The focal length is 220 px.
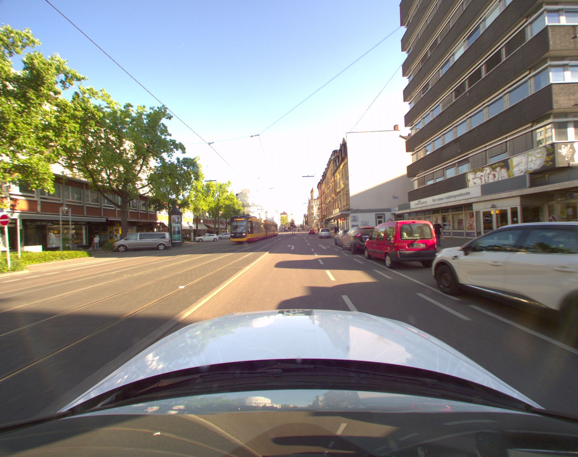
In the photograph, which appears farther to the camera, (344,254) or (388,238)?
(344,254)

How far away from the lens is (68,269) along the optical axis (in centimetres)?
1375

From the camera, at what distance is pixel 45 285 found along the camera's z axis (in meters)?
8.57

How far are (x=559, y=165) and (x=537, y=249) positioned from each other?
42.1ft

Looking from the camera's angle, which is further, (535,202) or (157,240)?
(157,240)

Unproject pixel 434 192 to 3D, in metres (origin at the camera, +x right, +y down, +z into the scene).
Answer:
(13.64, -3.28, 20.92)

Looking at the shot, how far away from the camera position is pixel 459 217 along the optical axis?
19419 millimetres

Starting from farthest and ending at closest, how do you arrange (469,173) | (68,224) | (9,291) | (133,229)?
(133,229) → (68,224) → (469,173) → (9,291)

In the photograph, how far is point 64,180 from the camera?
20493 mm

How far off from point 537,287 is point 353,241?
9.93 metres

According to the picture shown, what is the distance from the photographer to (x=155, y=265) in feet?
39.4

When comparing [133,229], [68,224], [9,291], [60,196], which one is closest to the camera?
[9,291]

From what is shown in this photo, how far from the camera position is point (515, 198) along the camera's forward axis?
492 inches

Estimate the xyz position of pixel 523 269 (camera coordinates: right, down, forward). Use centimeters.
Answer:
(347, 63, 326)

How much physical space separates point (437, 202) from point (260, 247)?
1669 centimetres

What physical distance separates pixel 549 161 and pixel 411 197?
540 inches

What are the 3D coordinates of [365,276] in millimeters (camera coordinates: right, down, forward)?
(2472, 1638, 7345)

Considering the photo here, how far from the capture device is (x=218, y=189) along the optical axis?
178 ft

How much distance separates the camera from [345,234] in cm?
1499

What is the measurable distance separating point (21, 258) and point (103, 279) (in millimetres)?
11644

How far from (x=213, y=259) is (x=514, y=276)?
12.5m

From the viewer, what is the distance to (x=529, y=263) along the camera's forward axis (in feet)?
10.5

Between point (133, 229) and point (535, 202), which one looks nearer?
point (535, 202)
